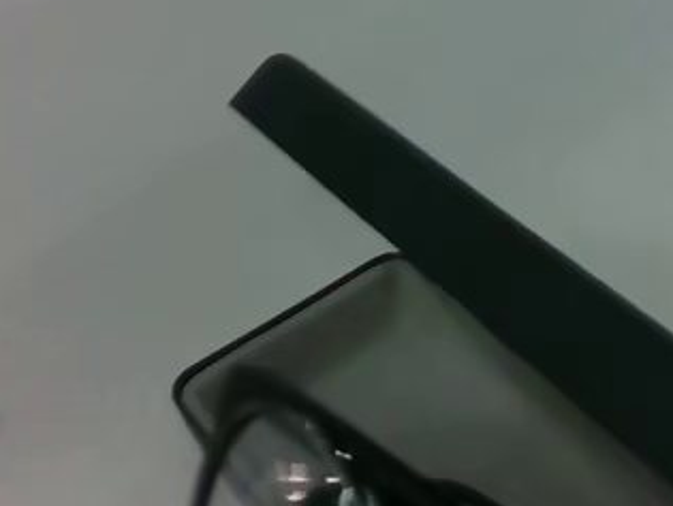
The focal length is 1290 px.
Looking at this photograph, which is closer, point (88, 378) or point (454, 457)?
point (454, 457)

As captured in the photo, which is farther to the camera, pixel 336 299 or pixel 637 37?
pixel 637 37

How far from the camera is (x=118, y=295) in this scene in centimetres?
37.4

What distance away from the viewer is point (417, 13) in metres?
0.454

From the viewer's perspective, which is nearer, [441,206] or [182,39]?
[441,206]

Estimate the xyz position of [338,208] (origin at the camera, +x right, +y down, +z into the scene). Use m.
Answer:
(0.001, -0.013, 0.378)

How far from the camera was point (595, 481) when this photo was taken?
0.869ft

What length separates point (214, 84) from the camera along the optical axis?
45.3cm

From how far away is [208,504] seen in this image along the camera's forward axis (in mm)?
301

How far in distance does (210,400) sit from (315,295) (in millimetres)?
43

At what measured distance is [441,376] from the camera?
296 mm

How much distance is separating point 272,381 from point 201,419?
0.020 metres

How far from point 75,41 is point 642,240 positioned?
0.259 metres

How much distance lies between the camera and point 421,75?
0.423 m

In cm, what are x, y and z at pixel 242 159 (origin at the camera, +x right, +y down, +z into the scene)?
(-2.9, -3.0, 41.2)

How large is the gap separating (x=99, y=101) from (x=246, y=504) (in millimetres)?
214

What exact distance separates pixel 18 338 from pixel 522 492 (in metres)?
0.165

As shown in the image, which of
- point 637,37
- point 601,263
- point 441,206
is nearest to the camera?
point 441,206

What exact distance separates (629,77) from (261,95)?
16.0cm

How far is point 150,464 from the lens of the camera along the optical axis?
318 millimetres

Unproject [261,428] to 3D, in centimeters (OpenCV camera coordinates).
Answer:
(-1.7, 3.9, 29.0)

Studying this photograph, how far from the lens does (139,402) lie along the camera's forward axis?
13.23 inches

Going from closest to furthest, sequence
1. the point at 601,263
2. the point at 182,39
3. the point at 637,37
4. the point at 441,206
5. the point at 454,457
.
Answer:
1. the point at 441,206
2. the point at 454,457
3. the point at 601,263
4. the point at 637,37
5. the point at 182,39
